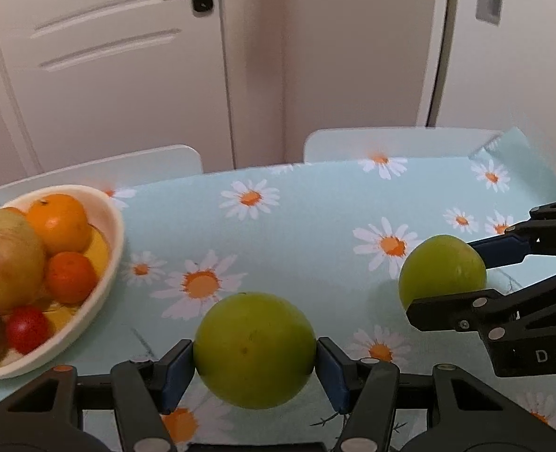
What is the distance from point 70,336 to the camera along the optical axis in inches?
7.26

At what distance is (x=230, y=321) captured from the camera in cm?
12.5

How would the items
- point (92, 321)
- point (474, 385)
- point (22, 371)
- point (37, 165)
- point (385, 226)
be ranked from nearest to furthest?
point (474, 385) → point (22, 371) → point (92, 321) → point (385, 226) → point (37, 165)

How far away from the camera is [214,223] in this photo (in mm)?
295

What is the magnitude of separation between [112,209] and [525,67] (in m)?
0.579

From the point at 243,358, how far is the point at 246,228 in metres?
0.180

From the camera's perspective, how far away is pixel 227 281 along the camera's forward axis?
0.249 meters

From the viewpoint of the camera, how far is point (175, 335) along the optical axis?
21.4cm

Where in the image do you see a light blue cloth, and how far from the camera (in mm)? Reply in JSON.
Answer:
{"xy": [307, 233], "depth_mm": 287}

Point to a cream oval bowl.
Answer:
(105,266)

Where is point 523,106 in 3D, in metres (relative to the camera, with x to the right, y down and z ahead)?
(0.398, -0.207, 0.445)

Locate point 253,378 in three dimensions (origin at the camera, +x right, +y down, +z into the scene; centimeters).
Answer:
(-0.9, 5.5, 11.8)

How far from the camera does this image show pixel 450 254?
0.555 ft

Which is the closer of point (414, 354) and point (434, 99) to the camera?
point (414, 354)

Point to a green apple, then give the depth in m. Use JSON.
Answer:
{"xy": [254, 349], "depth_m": 0.119}

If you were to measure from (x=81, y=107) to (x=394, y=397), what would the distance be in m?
1.274

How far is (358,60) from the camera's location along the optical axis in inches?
22.61

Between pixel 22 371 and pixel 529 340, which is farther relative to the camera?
pixel 22 371

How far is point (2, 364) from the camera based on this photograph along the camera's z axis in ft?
0.573

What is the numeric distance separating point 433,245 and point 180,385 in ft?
0.473
